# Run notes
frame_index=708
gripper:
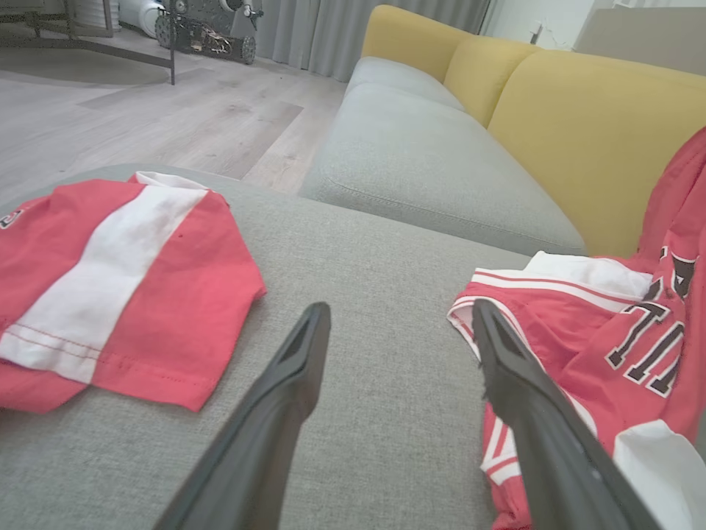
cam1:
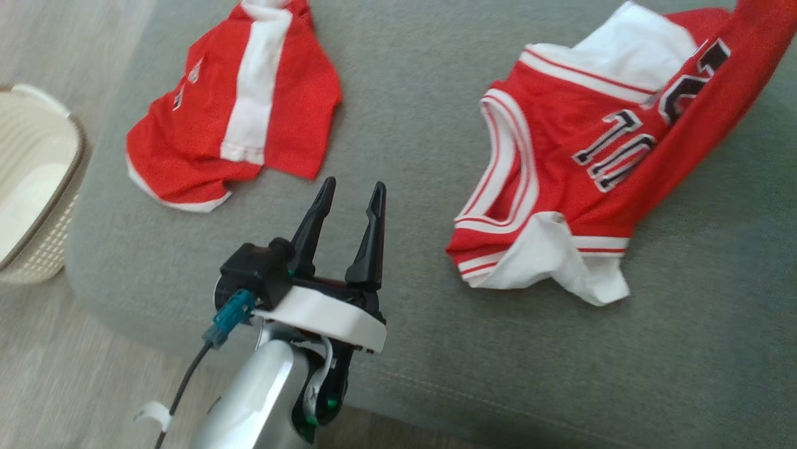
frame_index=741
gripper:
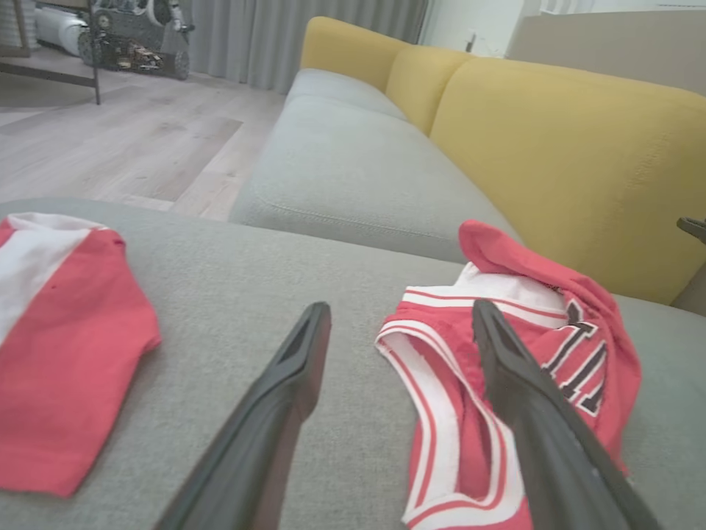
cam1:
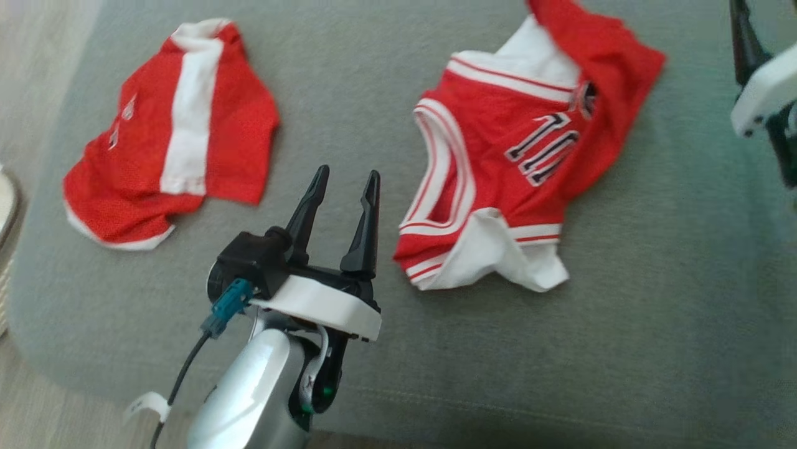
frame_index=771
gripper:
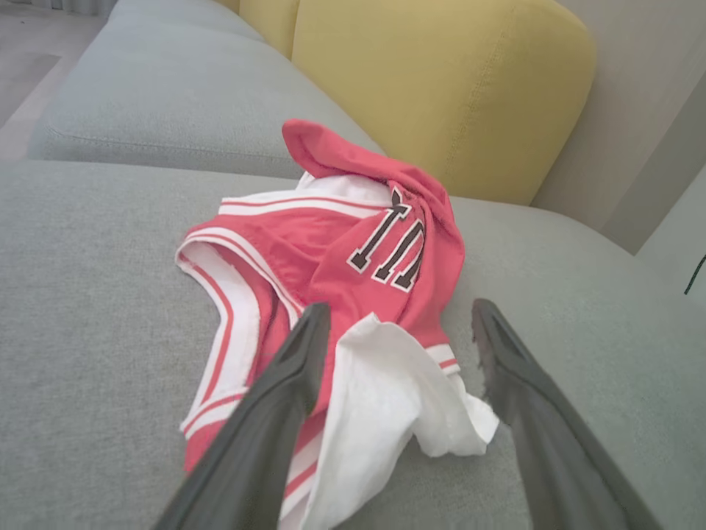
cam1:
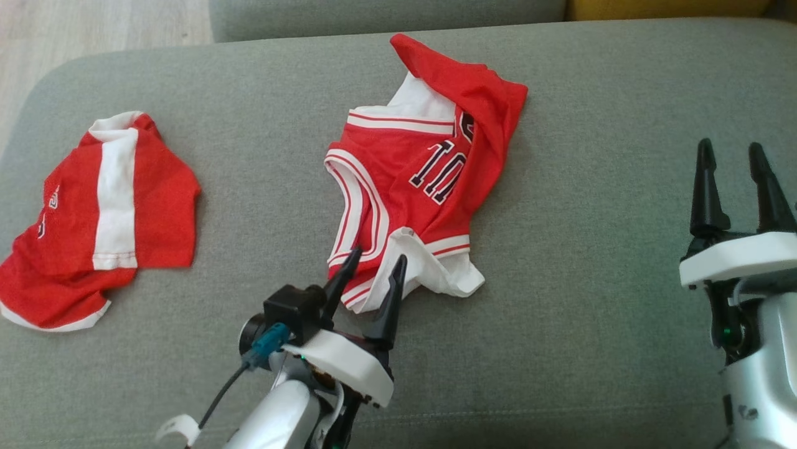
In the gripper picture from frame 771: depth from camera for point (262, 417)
The camera is separated from point (262, 417) by 7 centimeters.

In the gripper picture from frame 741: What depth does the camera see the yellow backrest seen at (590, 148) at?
The yellow backrest seen at (590, 148) is at a depth of 63 centimeters.

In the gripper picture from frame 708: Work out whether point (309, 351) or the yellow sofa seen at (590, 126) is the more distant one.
From the camera's viewpoint, the farther of point (309, 351) and the yellow sofa seen at (590, 126) is the yellow sofa seen at (590, 126).

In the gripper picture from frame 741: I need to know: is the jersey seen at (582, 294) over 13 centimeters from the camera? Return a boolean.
true

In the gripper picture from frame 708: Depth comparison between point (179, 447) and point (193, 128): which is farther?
Between point (179, 447) and point (193, 128), the object deeper in the scene is point (193, 128).

